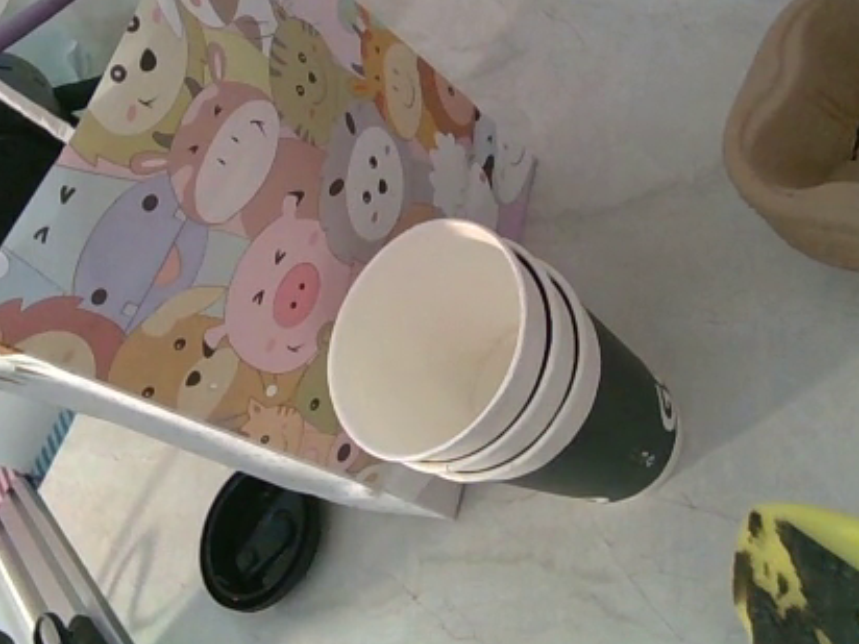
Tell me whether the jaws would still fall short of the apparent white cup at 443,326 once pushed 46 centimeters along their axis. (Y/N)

N.

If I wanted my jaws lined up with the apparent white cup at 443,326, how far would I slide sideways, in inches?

2.0 inches right.

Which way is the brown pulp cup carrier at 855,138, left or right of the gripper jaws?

Right.

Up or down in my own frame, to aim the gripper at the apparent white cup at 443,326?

Down.

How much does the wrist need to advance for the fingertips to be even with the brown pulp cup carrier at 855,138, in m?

Around 0.225 meters.

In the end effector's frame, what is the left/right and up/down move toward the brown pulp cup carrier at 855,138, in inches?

8.0 inches right / 1.1 inches down.

